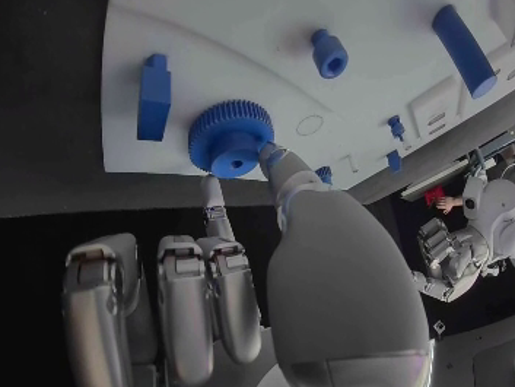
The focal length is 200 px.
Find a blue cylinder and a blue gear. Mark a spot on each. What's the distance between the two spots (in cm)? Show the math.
Blue cylinder: at (328, 56), depth ≈ 6.2 cm
Blue gear: at (226, 140), depth ≈ 11.6 cm
Offset across the image ≈ 4.9 cm
Depth offset = 11.6 - 6.2 = 5.4 cm
Straight-line distance = sqrt(offset across the image^2 + depth offset^2) = sqrt(4.9^2 + 5.4^2) = 7.3 cm
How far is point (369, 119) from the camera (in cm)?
15.9
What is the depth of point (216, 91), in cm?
9.7
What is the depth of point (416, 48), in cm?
7.6
